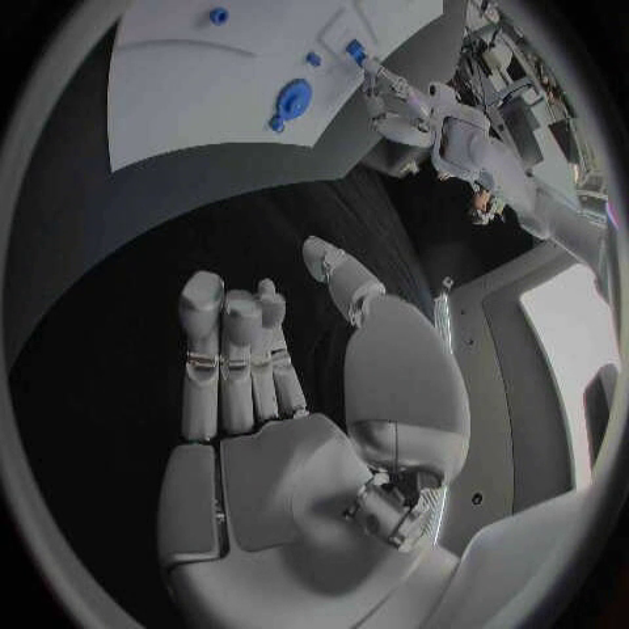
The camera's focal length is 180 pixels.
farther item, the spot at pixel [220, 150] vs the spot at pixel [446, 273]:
the spot at pixel [446, 273]
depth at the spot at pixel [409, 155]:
1033 millimetres
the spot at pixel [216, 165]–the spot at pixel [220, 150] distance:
27 millimetres
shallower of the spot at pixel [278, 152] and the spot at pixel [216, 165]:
the spot at pixel [216, 165]
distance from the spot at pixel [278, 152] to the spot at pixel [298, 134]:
51 millimetres
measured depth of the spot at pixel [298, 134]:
281 millimetres
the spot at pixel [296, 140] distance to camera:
298 millimetres
